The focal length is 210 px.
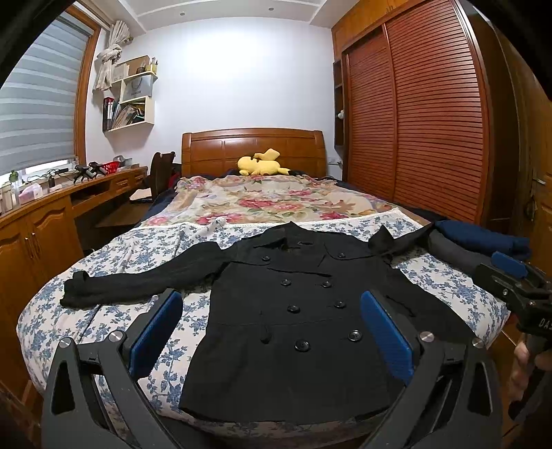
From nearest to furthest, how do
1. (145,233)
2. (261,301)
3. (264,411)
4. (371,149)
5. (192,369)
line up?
(264,411), (192,369), (261,301), (145,233), (371,149)

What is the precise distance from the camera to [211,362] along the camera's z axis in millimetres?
161

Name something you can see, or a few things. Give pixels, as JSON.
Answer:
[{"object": "blue-and-white floral bedsheet", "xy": [114, 321]}]

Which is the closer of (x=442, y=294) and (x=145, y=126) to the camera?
(x=442, y=294)

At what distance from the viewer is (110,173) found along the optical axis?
1292 millimetres

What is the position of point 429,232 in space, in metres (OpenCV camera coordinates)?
(0.363, -0.007, 0.401)

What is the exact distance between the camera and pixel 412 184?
96.3 centimetres

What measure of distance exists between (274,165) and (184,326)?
1.666 meters

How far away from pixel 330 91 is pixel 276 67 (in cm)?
59.8

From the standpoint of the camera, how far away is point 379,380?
135mm

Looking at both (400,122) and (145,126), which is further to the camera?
(145,126)

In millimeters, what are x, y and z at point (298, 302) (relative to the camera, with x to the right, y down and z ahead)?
(32, 82, 254)

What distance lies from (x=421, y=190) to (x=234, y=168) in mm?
1482

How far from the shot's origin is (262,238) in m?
0.434

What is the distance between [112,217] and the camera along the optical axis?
1195 millimetres

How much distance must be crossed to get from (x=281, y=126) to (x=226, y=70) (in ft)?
2.648

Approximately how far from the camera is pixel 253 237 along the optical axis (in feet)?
1.466

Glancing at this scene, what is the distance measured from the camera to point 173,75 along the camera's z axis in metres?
1.501
